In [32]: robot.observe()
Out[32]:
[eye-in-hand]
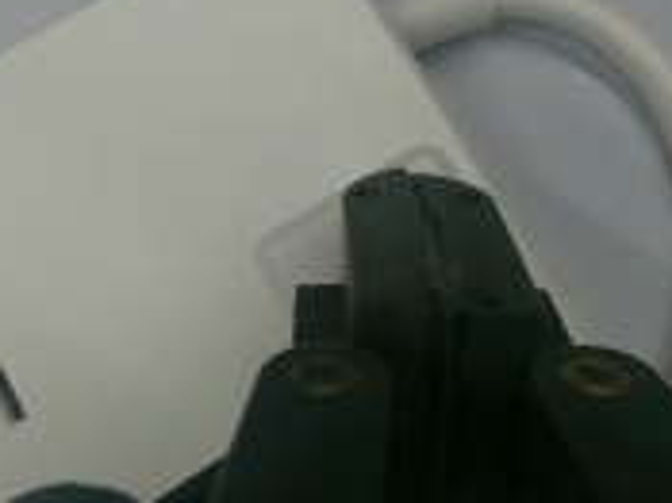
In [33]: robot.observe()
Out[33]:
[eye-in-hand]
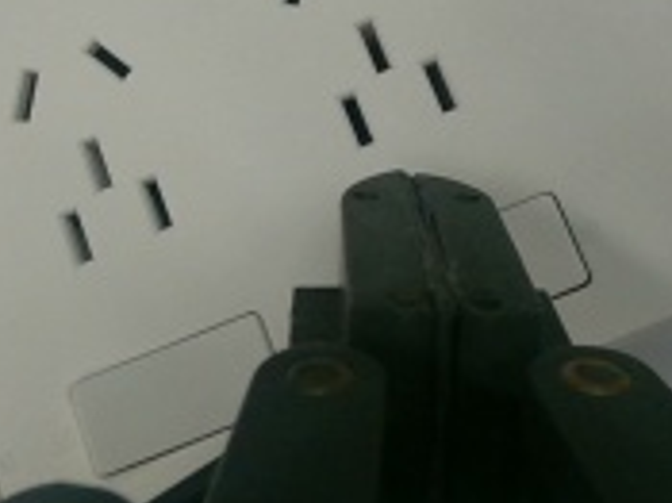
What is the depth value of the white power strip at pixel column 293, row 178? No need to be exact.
Approximately 5 inches
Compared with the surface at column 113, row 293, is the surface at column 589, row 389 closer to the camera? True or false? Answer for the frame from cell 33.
True
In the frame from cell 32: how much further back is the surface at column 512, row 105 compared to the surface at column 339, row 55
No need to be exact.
Approximately 1 inch
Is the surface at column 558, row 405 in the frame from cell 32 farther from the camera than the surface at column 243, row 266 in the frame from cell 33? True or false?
False
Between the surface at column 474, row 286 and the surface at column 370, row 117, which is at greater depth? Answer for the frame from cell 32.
The surface at column 370, row 117
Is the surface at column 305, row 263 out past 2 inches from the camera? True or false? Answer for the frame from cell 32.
True
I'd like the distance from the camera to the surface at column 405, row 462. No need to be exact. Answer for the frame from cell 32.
Approximately 3 inches
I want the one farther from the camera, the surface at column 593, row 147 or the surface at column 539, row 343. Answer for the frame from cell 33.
The surface at column 593, row 147
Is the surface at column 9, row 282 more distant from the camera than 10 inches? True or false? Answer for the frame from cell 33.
False
